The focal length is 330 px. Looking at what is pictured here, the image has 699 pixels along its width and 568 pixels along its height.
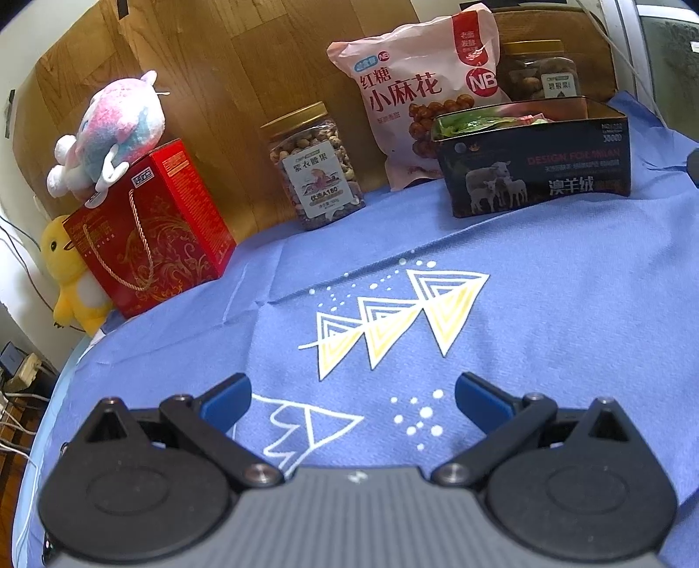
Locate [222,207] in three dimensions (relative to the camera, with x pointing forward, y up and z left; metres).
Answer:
(0.479, 0.148, 0.219)

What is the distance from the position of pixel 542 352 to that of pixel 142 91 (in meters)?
0.501

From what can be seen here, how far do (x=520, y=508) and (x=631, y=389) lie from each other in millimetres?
136

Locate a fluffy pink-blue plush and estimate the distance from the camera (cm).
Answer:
[109,131], 25.8 cm

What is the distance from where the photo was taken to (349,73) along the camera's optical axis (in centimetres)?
35.7

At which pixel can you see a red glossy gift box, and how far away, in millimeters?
(149, 232), 352 millimeters

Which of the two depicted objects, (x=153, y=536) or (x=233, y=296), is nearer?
(x=153, y=536)

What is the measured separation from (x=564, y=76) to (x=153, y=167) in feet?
1.776

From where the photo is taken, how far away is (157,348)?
0.313 m

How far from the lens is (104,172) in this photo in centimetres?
26.0

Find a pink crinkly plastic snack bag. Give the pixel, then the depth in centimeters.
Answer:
[420,88], 33.6 centimeters

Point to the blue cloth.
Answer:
(546, 328)

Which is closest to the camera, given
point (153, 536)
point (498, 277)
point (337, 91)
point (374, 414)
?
point (153, 536)

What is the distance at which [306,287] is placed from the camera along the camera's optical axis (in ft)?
0.965

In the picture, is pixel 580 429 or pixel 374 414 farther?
pixel 374 414

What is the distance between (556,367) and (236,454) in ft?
0.527

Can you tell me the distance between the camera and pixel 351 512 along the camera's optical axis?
4.8cm

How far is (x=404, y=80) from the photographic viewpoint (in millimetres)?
335

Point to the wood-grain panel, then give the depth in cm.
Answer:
[219,88], 36.5 cm

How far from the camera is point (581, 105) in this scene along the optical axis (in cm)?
27.2

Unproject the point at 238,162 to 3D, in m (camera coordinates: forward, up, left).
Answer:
(0.438, 0.205, 0.181)

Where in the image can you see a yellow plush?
(72, 280)

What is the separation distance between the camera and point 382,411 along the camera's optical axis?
0.567ft
